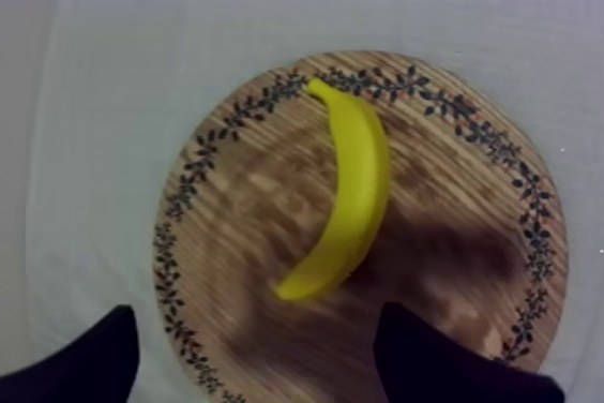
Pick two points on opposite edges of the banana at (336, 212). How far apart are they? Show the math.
Actual size ≈ 14.9 cm
Opposite edges: (323, 294), (355, 96)
Size in the image = √((355 - 323)² + (294 - 96)²) = 201 px
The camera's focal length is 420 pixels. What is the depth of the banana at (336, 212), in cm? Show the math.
Distance = focal length · actual size / size in the image = 420 · 14.9 / 201 = 31.1 cm
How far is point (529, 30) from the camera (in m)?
0.229
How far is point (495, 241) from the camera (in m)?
0.254
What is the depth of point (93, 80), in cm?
42.5
